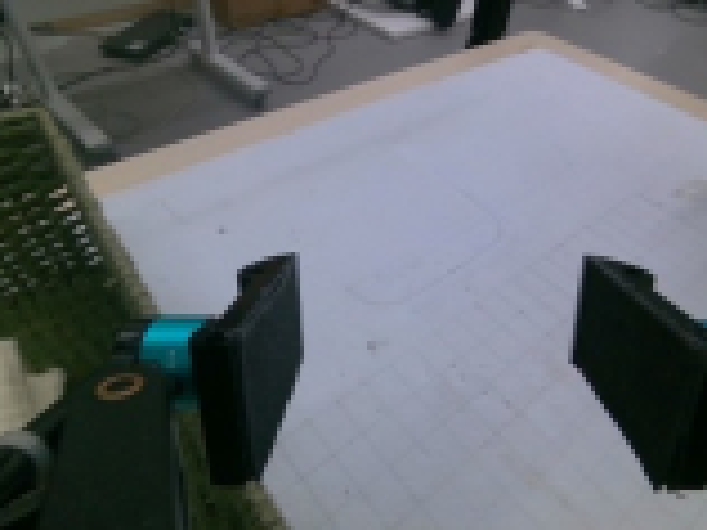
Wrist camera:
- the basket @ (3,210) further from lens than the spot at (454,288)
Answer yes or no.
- No.
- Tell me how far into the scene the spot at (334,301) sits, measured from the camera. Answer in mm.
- Somewhere near 328 mm.
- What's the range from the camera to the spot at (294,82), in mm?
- I'd say 1901 mm.
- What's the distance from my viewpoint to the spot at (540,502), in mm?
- About 237 mm from the camera.
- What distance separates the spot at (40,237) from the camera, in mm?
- About 304 mm.
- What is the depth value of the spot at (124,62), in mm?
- Around 1980 mm.
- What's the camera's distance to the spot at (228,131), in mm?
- I'd say 504 mm.
